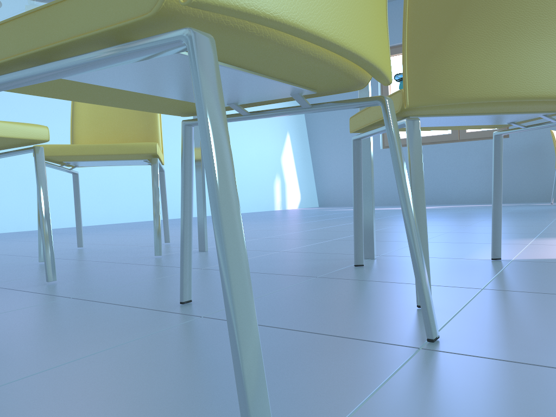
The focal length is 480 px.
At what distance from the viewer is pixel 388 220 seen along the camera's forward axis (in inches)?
119

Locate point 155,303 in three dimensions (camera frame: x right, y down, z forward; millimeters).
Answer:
(-226, 175, 886)

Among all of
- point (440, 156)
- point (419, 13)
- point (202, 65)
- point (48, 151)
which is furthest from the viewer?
point (440, 156)

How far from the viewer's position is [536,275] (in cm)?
102

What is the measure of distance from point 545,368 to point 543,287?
0.45 metres

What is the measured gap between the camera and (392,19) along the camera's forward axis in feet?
19.4

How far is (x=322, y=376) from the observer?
0.51 metres

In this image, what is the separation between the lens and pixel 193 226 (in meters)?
3.19

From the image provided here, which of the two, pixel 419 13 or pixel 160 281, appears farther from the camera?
pixel 160 281

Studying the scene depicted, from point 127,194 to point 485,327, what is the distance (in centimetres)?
379

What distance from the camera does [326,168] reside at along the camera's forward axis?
6.50 meters

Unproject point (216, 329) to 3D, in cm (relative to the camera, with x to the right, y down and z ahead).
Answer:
(-9, 18, 70)

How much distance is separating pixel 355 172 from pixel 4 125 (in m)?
0.81

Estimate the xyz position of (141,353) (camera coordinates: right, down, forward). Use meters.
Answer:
(-0.17, 0.18, 0.60)

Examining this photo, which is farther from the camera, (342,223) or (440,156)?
(440,156)

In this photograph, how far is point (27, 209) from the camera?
135 inches

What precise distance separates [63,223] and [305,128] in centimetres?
378

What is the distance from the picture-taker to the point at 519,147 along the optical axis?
5.20 meters

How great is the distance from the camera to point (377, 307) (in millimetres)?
797

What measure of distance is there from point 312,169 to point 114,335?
5.99 meters

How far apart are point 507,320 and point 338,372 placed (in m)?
0.31

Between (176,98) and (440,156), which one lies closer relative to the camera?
(176,98)

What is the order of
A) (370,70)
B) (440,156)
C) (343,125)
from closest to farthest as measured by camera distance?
(370,70) < (440,156) < (343,125)
